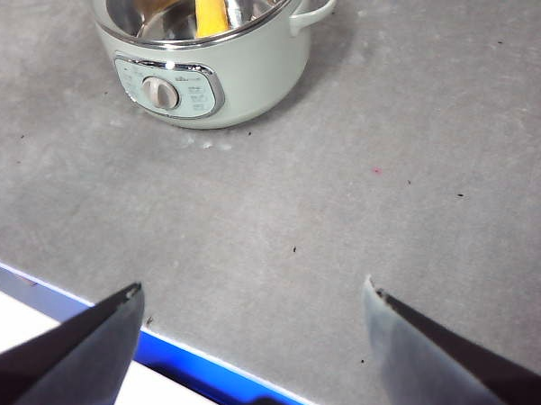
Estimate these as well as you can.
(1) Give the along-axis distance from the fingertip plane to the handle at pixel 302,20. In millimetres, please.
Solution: About 336 millimetres.
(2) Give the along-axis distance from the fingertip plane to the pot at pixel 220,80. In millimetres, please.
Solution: About 318 millimetres.
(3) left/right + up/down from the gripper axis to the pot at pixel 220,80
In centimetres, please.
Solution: The alignment correction needed for the pot at pixel 220,80 in the end effector's frame is 4 centimetres left and 5 centimetres up.
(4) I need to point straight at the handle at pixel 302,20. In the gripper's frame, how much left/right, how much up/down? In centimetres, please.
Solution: Move the gripper 4 centimetres right and 11 centimetres up.
